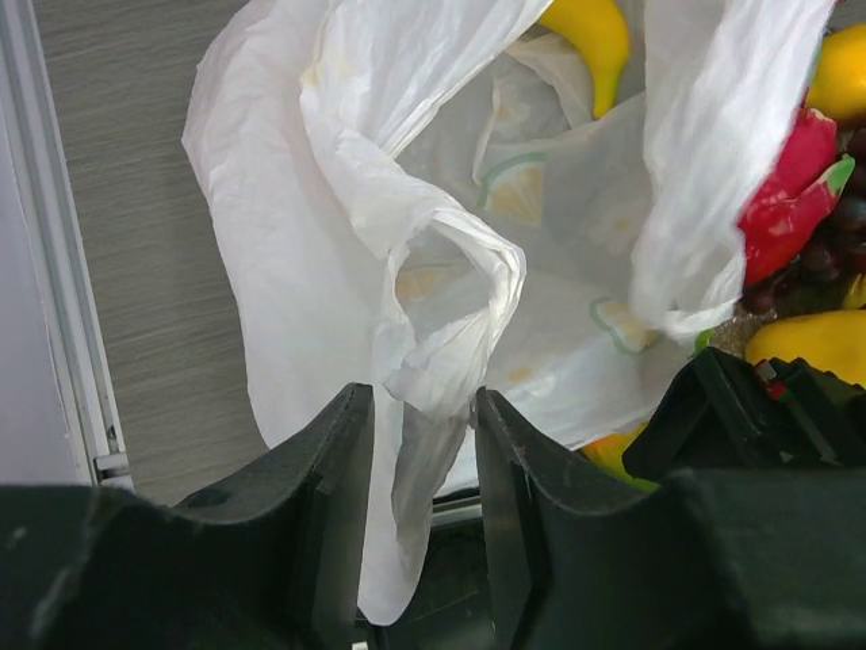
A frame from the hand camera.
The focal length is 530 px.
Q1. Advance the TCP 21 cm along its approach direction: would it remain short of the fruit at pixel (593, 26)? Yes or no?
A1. yes

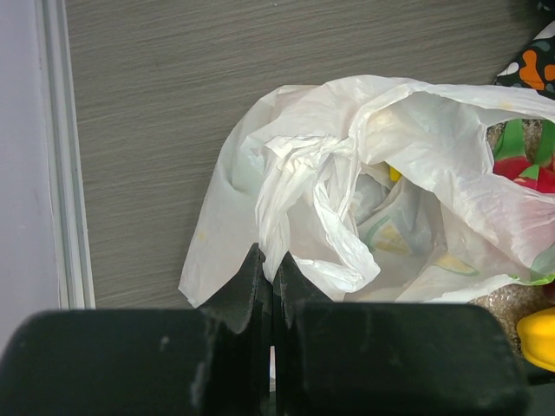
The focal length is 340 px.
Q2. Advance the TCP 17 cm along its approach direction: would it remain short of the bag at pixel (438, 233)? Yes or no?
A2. no

